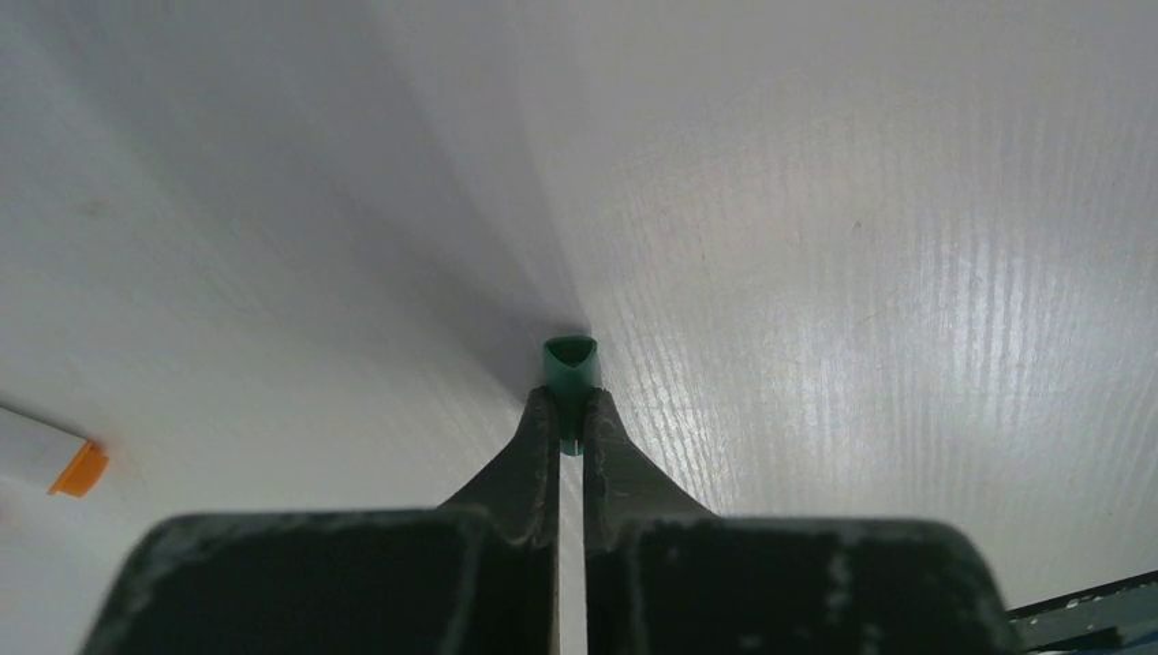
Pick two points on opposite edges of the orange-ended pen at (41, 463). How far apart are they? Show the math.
Physical size ≈ 1.4 cm
Opposite edges: (33, 485), (57, 425)
Size in pixels = √((57 − 33)² + (485 − 425)²) = 65 px
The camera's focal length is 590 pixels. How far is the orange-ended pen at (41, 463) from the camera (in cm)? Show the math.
Distance from the camera = focal length × physical size ÷ size in pixels = 590 × 1.4 ÷ 65 = 12.7 cm
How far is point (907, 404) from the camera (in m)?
0.17
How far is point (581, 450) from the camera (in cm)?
10.2
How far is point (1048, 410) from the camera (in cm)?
18.0
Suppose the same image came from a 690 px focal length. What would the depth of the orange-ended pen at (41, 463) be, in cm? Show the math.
Distance from the camera = focal length × physical size ÷ size in pixels = 690 × 1.4 ÷ 65 = 14.9 cm
